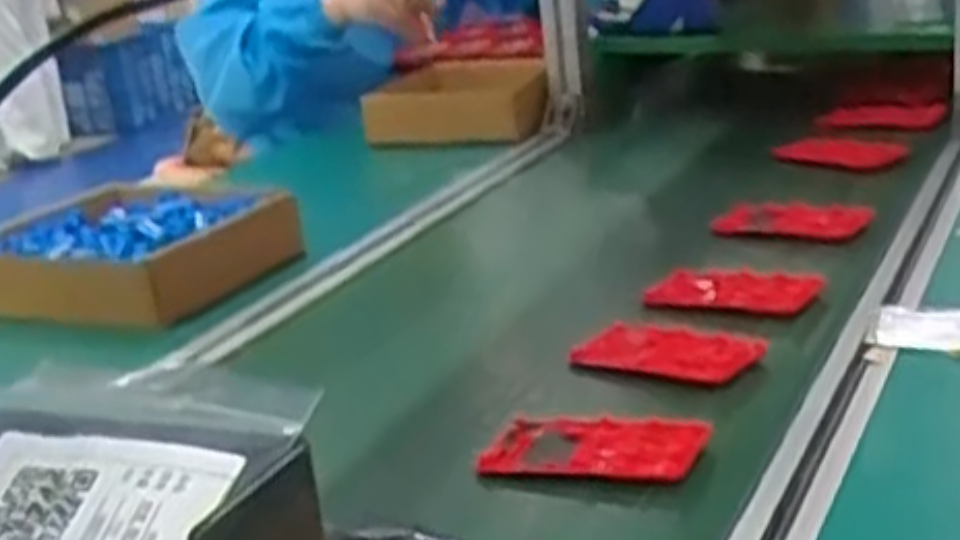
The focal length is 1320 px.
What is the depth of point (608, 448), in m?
0.741
